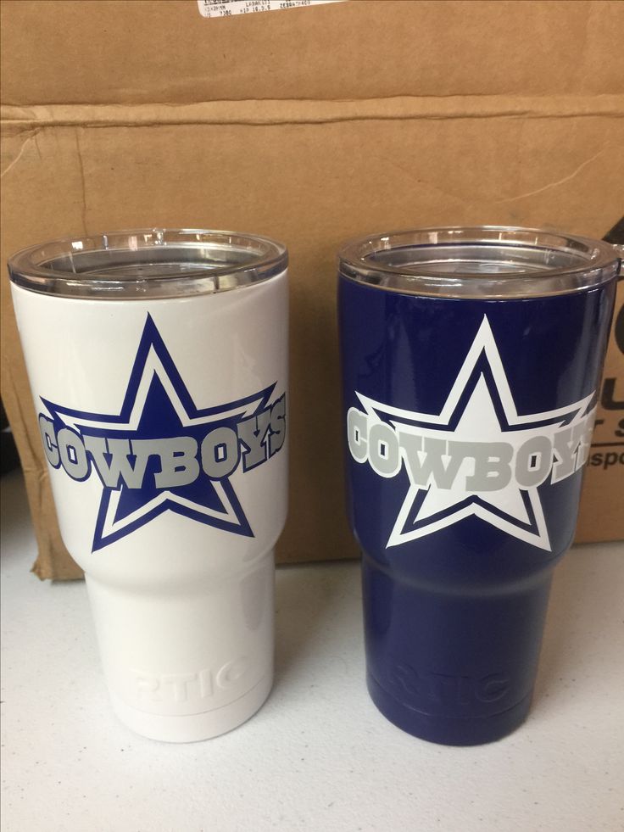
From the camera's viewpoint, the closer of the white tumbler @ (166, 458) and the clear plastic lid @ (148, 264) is the white tumbler.
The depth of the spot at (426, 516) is 35 centimeters.
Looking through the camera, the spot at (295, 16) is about 40 centimeters away.
